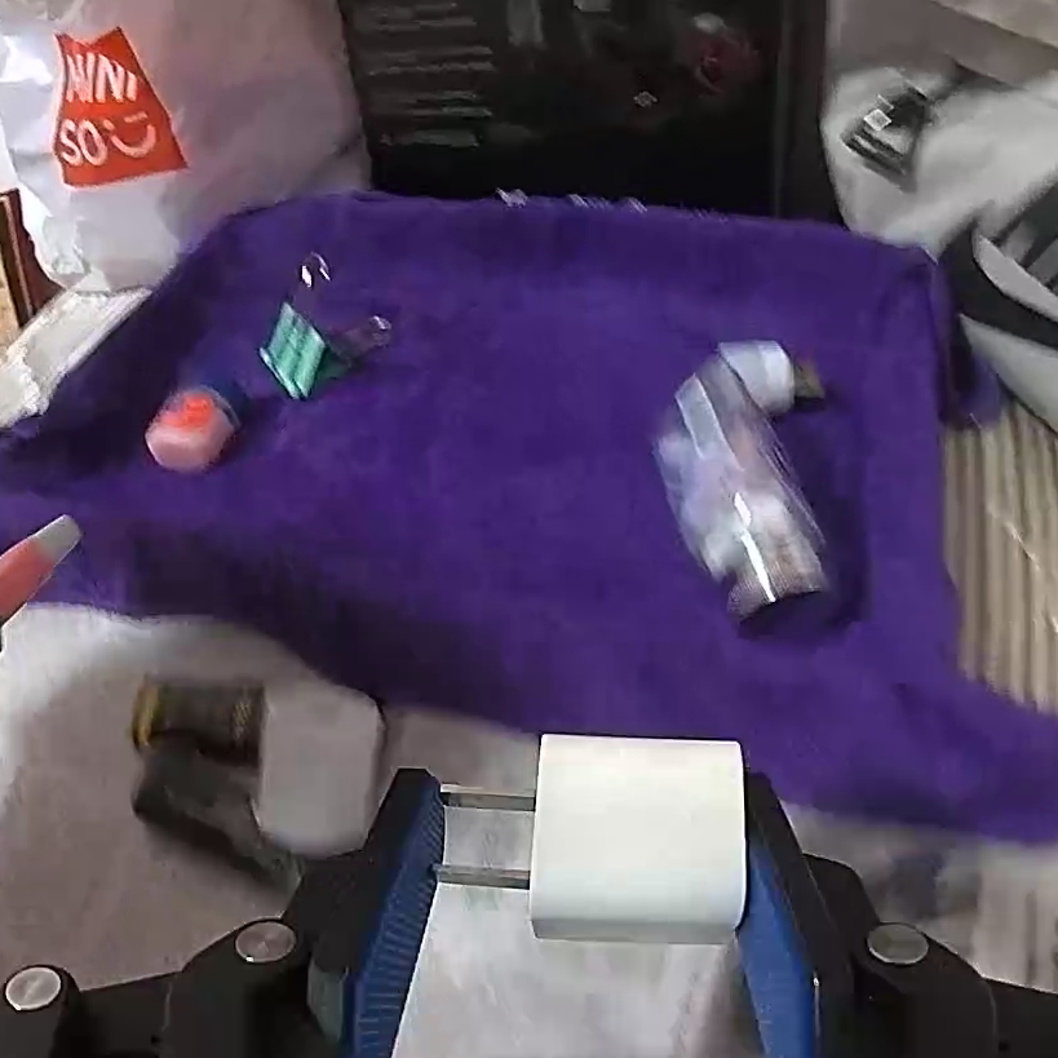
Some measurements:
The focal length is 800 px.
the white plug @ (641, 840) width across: 28 mm
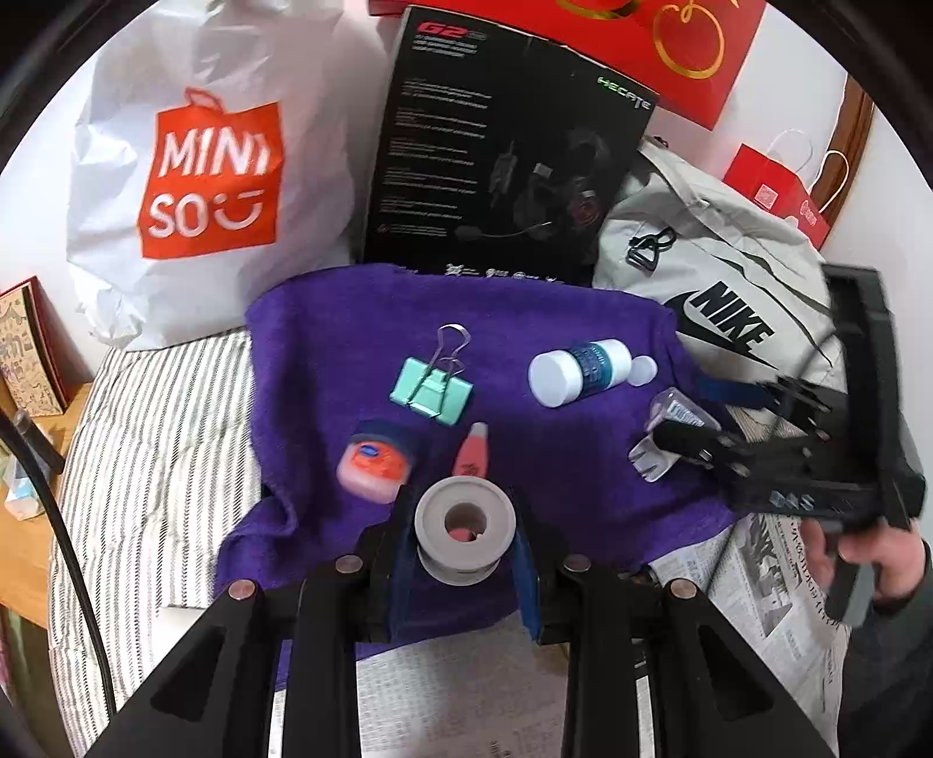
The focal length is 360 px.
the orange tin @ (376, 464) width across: 33 mm
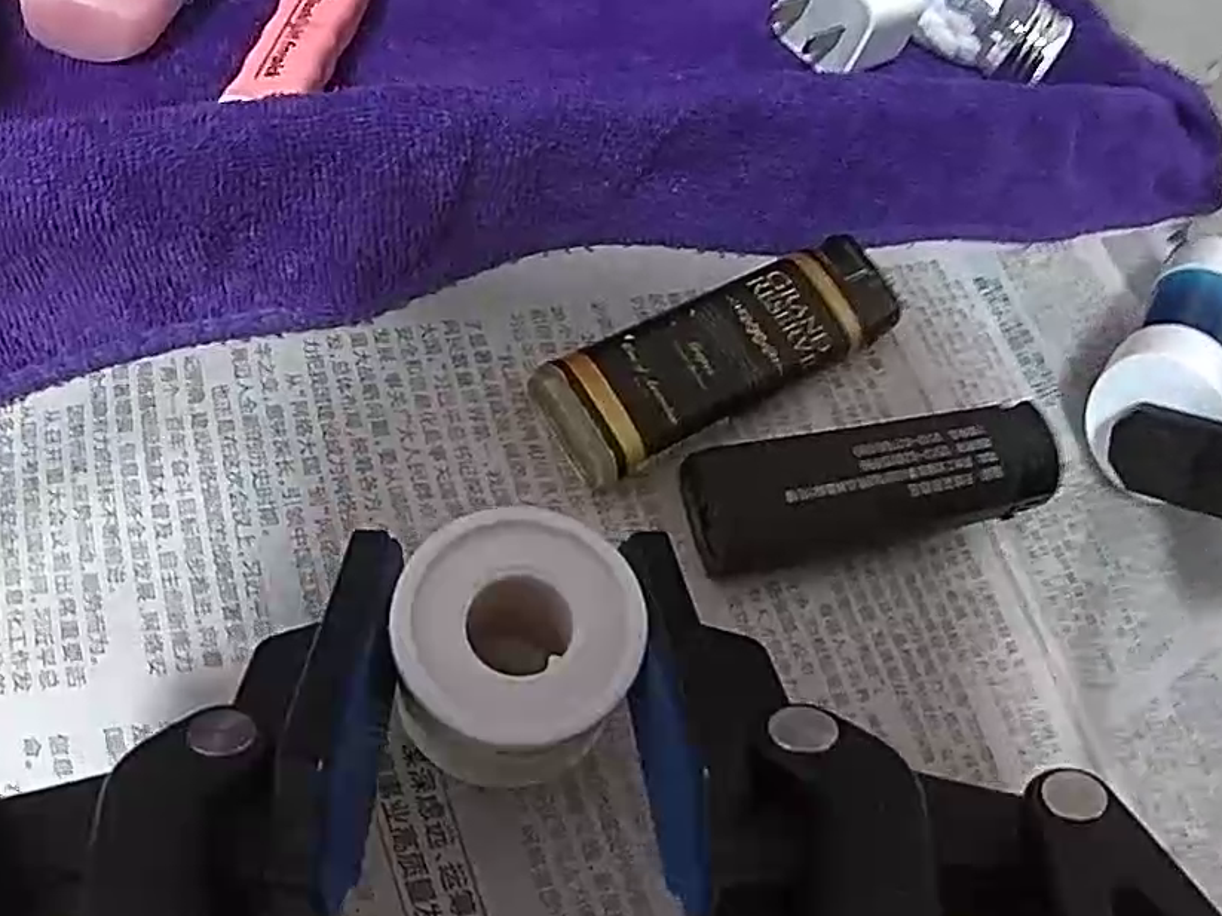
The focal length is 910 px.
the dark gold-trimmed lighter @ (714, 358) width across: 21 mm
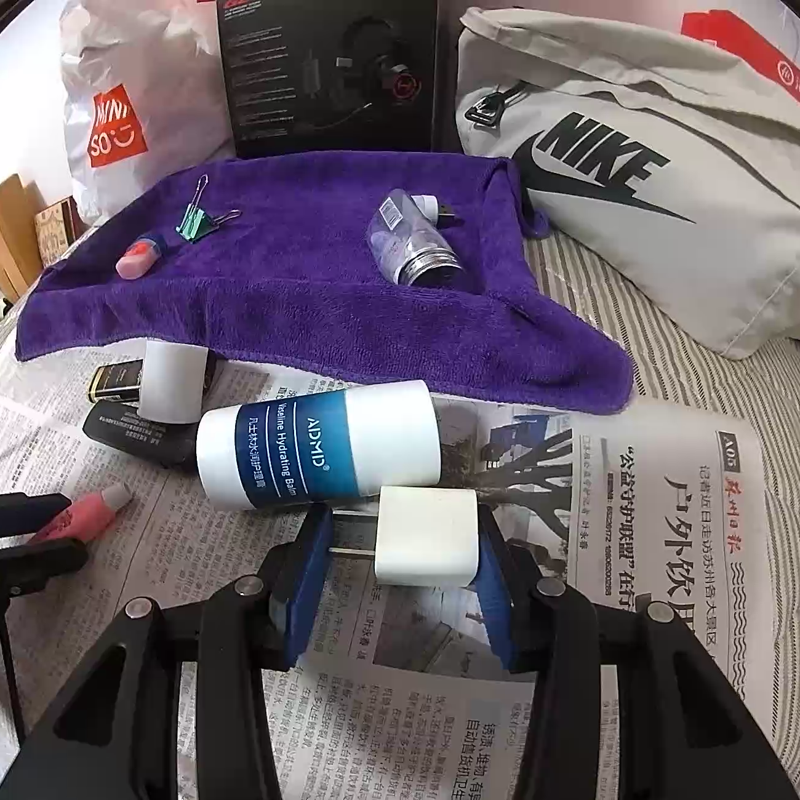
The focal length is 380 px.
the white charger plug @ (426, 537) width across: 28 mm
